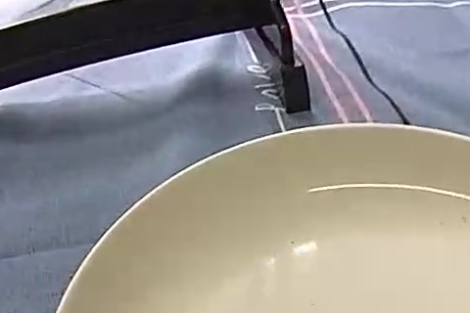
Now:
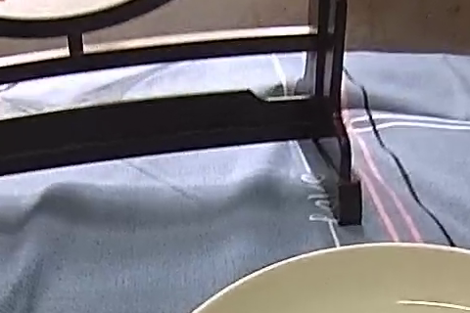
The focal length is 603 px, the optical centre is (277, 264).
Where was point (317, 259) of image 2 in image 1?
[253, 148]
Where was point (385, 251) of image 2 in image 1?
[326, 134]
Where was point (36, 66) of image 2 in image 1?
out of view
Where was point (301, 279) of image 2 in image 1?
[235, 171]
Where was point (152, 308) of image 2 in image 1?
[93, 219]
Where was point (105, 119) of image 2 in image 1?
[41, 34]
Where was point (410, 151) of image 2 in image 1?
[363, 31]
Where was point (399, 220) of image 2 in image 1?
[348, 101]
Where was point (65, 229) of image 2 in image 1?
[7, 151]
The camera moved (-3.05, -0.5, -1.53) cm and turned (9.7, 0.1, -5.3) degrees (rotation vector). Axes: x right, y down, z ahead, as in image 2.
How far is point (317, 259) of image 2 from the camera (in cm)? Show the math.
In image 1: (253, 148)
Lens distortion: small
Without the rotation = (253, 148) rotated by (-9.7, -0.1, 5.3) degrees = (258, 250)
Parallax in x = 258 - 317 = -59 px
Pixels from centre = 258 - 277 = -19 px
Depth = (focal length * move right - pixels from centre * move ahead) / parallax = (603 * (-3.05) - (-19) * (-1.53)) / (-59) = (-1839.15 - 29.07) / (-59) = -1868.22 / (-59) = 31.7 cm
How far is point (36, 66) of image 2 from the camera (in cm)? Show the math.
In image 1: out of view, so can't triangulate
Depth: about 35.8 cm
